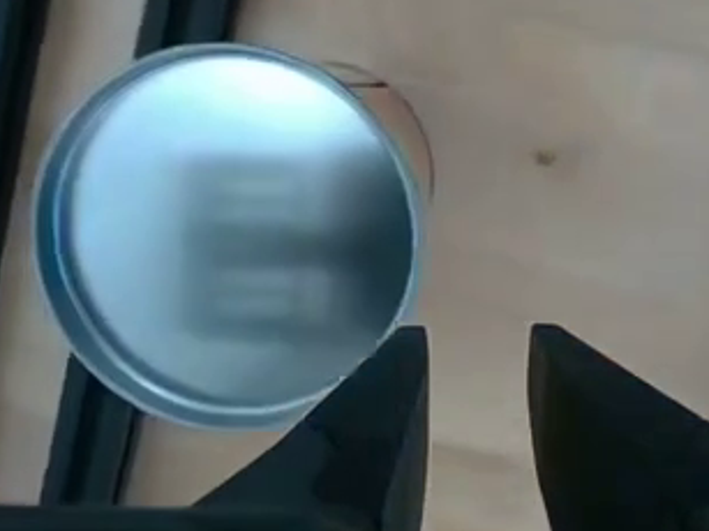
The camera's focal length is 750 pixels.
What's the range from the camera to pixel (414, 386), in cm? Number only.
8.4
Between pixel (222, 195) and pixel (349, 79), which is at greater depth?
pixel (349, 79)
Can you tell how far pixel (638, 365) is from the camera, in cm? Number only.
22.6
